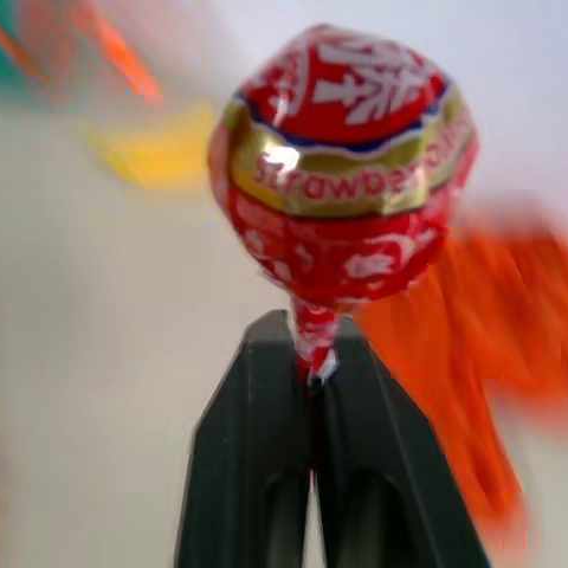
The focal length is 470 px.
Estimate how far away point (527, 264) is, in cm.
50.6
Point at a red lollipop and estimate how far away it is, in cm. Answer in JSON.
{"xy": [343, 147], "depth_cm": 5.7}
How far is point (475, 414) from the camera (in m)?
0.38
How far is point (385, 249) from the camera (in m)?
0.06
